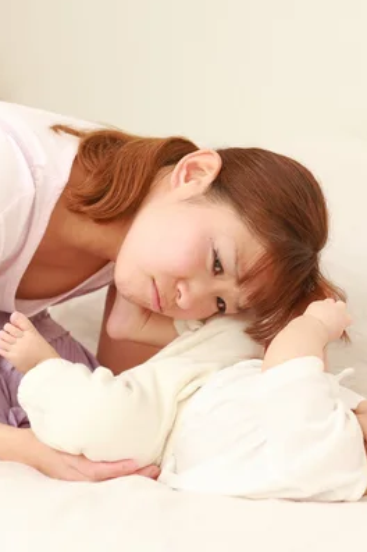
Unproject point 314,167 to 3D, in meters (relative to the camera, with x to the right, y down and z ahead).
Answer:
(0.21, -0.18, 1.52)

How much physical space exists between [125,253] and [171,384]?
0.19m

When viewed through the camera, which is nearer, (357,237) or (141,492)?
(141,492)

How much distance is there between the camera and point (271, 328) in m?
1.17

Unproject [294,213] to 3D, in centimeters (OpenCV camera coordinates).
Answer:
(13, -7, 113)

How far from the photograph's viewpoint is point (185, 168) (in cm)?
117

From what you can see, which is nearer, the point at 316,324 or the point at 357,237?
the point at 316,324

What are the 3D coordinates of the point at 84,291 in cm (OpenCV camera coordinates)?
(-15, 2, 140)

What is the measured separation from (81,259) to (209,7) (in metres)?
0.84

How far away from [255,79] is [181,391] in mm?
1014

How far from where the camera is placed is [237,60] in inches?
75.4

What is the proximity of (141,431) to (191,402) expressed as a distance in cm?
7

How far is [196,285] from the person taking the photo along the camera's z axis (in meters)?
1.11

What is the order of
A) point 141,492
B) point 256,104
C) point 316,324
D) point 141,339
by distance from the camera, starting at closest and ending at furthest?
point 141,492 → point 316,324 → point 141,339 → point 256,104

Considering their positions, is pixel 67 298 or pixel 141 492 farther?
pixel 67 298

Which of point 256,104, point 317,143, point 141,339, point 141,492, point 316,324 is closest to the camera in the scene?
point 141,492

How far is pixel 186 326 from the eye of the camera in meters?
1.26

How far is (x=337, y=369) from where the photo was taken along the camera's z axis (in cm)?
126

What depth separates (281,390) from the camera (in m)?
0.94

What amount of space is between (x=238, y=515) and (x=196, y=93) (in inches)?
51.9

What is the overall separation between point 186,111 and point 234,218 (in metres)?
0.99

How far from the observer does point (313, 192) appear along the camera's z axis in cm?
116

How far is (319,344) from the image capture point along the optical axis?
41.1 inches
